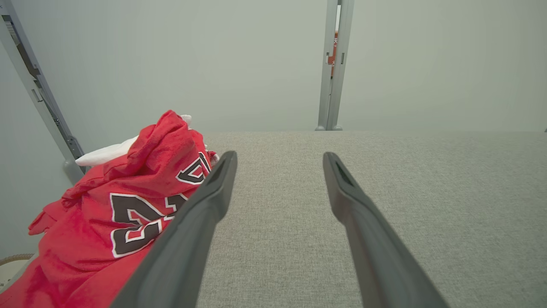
How far does the spot at (314, 57) lie from the point of view of this shot (cm)? Number only. 67.0
I want to know how far the spot at (157, 127) is from the camera. (in cm) Number only. 19.0
Tell me the distance from the camera to the spot at (52, 288). (in cm) Number only. 17.3
